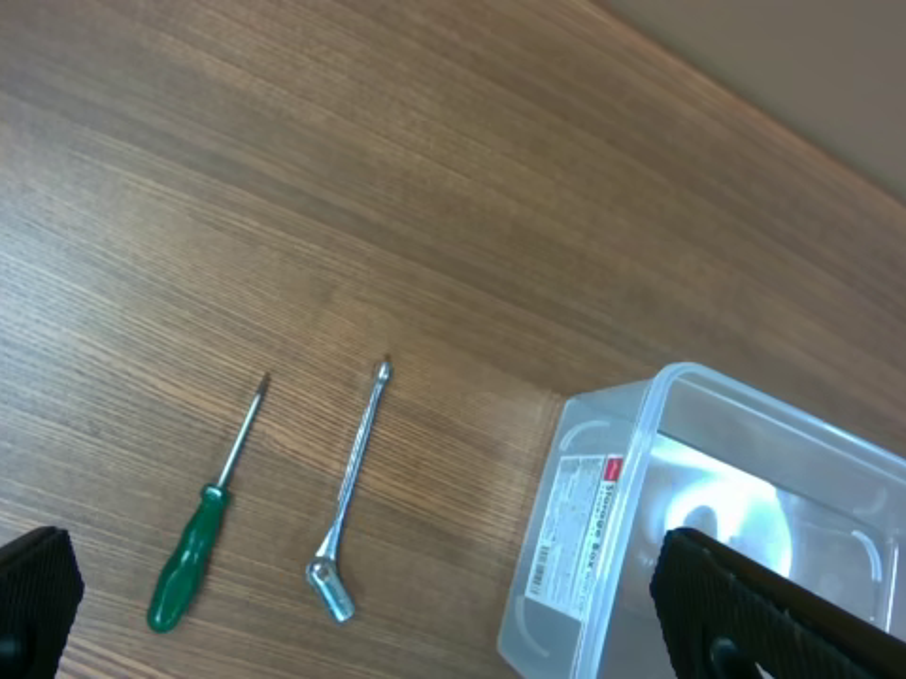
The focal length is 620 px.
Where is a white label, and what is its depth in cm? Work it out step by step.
Location: (578, 508)
Opposite edges: (555, 607), (590, 456)
Size in the image = √((590 - 555)² + (607 - 456)²) = 155 px
Physical size ≈ 7.8 cm
Depth = focal length × physical size / size in the image = 620 × 7.8 / 155 = 31.2 cm
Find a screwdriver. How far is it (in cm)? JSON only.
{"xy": [178, 583], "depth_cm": 30.5}
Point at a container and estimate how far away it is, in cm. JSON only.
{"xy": [682, 451], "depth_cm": 40.4}
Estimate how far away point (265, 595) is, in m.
0.325
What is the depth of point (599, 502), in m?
0.298
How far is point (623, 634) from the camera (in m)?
0.375
